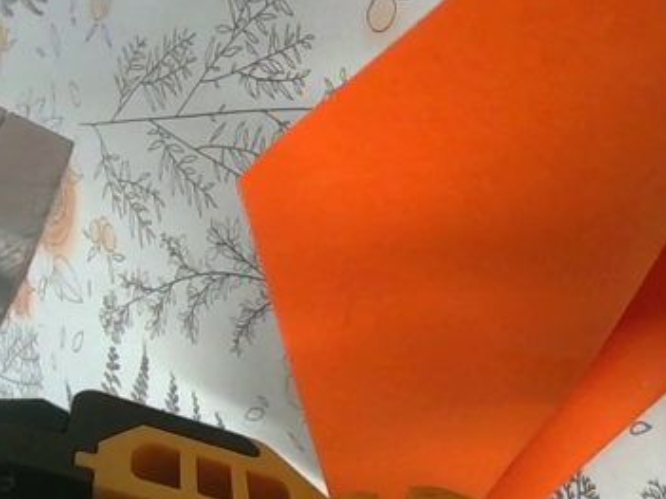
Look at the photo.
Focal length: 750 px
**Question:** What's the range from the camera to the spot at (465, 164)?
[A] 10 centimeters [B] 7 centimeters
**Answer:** A

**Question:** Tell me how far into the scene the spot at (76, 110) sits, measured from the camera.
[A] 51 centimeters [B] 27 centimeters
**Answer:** B

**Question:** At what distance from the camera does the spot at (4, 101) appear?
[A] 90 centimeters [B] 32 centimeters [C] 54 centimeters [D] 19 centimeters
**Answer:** B

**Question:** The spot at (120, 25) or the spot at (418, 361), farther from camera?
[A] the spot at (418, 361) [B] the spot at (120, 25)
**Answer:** B

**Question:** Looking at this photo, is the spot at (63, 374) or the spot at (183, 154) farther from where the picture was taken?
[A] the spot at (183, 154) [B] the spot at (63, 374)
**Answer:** B

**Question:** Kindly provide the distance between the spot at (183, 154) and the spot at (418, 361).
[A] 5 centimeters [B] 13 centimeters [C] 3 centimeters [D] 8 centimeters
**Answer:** B

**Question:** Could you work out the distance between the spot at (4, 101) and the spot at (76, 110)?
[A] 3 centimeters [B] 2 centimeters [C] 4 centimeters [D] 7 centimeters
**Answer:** D

